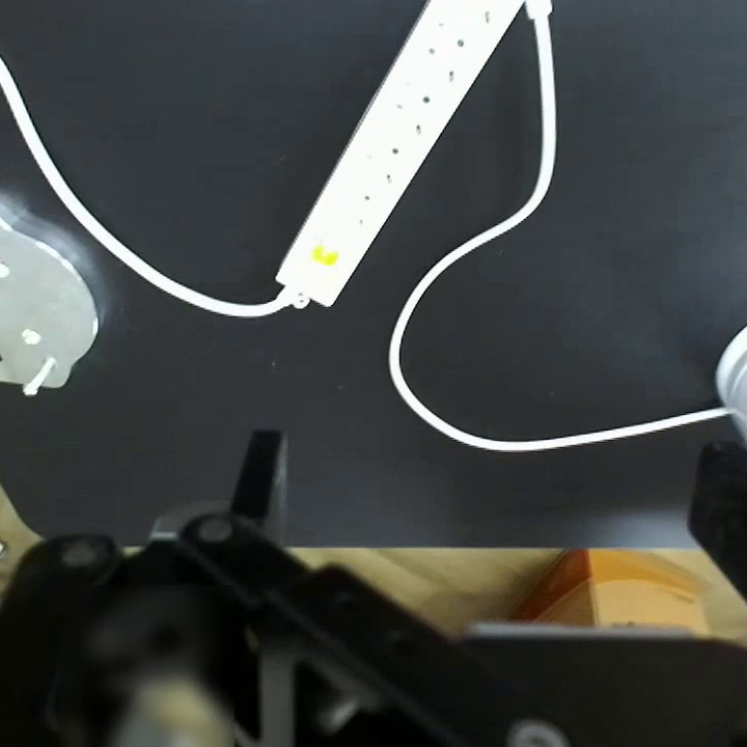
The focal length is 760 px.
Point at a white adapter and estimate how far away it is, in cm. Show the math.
Pixel: (349, 219)
Edges: (362, 119), (425, 157)
Apparent size = sqrt((425 - 362)^2 + (157 - 119)^2) = 74 px
Real size: about 5.1 cm
Distance = focal length * real size / apparent size = 760 * 5.1 / 74 = 52.4 cm
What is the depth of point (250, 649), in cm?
10.1
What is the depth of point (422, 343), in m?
0.67
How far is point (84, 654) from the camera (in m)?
0.09
